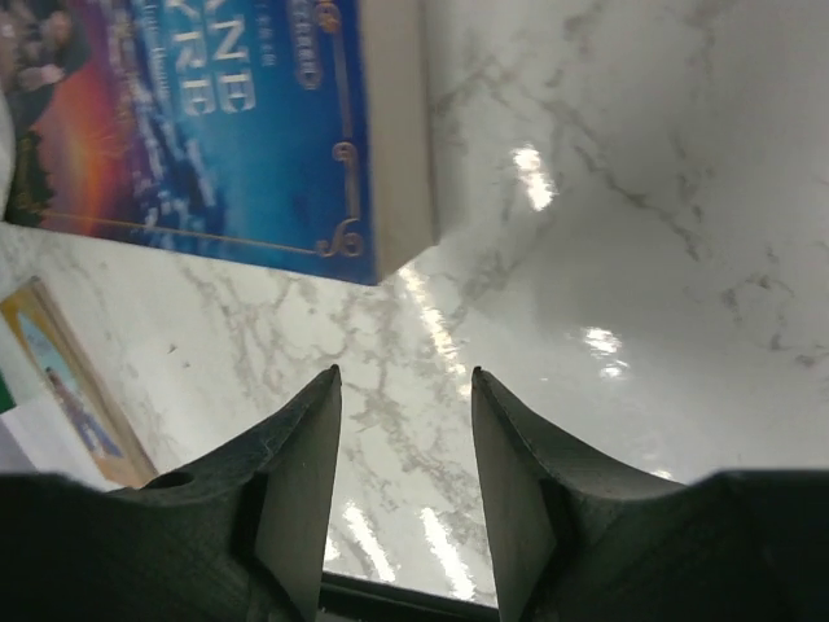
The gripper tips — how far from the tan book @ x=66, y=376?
The distance separating the tan book @ x=66, y=376 from the fingertips is 40.6 cm.
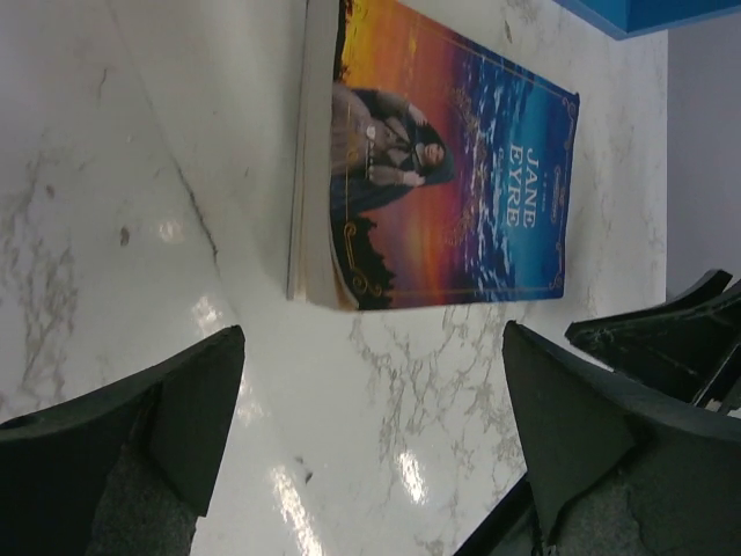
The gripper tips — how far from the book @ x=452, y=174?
The distance separating the book @ x=452, y=174 from the fingertips is 12.9 cm.
